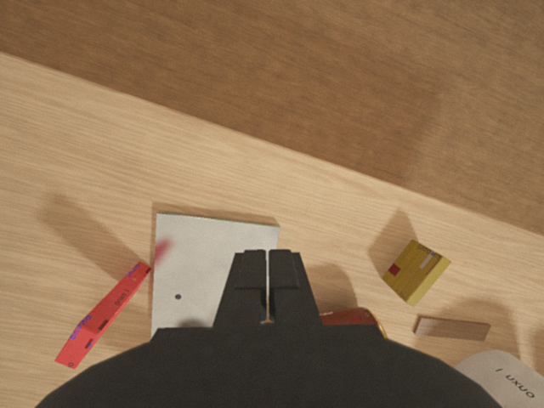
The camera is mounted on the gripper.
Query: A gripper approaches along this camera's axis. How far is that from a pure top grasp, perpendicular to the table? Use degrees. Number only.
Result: 15
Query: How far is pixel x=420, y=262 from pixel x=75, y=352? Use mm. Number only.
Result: 300
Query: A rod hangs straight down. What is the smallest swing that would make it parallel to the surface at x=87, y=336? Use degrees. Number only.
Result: 89
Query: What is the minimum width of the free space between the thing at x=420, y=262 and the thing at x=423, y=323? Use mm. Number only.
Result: 67
